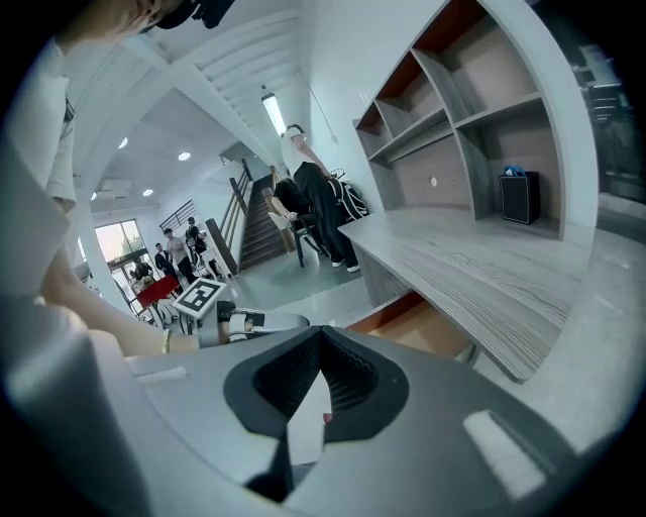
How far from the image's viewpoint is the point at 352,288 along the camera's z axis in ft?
3.76

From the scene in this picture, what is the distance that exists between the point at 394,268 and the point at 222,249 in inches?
133.44

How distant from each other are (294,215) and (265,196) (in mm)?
1381

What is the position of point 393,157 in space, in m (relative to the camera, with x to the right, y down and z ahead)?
(0.393, -0.553, 0.734)

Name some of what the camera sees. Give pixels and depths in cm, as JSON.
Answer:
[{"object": "drawer", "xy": [416, 325], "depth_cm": 29.9}]

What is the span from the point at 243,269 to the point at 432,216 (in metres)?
3.38

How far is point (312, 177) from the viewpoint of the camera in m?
1.08

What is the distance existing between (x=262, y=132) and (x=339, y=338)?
3875 mm

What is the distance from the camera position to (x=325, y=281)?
1.30m

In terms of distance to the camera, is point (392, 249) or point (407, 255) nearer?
point (407, 255)

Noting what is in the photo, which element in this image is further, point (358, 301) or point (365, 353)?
point (358, 301)

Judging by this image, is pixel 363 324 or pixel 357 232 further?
pixel 357 232

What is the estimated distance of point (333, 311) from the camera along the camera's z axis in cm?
120.3

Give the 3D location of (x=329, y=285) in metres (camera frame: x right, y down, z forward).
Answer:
(0.049, 0.241, 1.204)

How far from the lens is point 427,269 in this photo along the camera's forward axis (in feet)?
0.85

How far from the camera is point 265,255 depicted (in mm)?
3054

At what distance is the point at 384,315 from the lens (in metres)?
0.34

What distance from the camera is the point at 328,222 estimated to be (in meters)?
1.16
